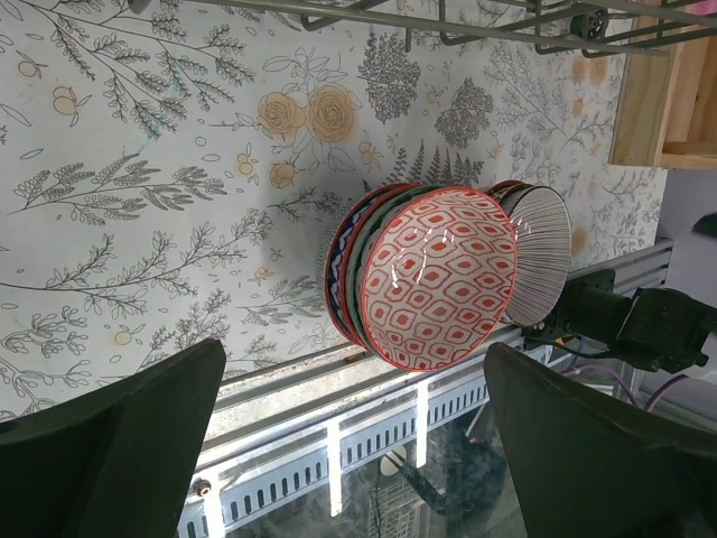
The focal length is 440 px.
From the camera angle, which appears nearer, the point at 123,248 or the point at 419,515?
the point at 123,248

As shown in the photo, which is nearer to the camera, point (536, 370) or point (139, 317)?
point (536, 370)

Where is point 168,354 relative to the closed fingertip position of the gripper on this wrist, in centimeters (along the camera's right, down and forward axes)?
(-4.6, 0.2, -3.7)

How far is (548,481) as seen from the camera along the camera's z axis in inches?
3.89

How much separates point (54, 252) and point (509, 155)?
1.277 ft

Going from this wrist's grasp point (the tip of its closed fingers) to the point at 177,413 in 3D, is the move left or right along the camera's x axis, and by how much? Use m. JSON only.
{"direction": "left", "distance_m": 0.045}

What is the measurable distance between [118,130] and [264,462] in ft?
0.860

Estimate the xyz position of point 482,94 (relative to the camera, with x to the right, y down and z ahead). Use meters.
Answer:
(0.109, -0.164, 0.394)

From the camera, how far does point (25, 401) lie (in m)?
0.243

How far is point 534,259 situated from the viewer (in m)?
0.396

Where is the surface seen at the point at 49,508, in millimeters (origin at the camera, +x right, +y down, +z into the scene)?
(-49, 36, 67)

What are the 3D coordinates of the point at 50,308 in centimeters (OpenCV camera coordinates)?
(-17.4, 1.9, 24.0)

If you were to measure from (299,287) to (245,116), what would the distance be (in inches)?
4.96

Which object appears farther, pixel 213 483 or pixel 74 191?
pixel 213 483

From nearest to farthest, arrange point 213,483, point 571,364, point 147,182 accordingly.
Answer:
point 147,182
point 213,483
point 571,364

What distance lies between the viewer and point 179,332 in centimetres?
28.5

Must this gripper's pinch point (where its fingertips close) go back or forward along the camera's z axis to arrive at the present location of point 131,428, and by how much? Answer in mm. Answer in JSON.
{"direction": "back", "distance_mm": 59}

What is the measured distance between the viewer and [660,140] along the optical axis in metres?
0.507

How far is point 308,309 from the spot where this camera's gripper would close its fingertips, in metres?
0.195

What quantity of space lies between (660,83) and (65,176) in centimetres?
59.5

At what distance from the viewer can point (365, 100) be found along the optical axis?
1.067ft

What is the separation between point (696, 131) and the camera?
0.650 meters

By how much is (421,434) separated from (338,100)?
13.24 inches

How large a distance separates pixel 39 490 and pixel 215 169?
0.773 ft

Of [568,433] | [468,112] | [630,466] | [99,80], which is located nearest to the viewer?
[630,466]

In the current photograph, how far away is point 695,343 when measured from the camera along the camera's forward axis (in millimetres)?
431

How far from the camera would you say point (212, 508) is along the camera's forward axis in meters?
0.330
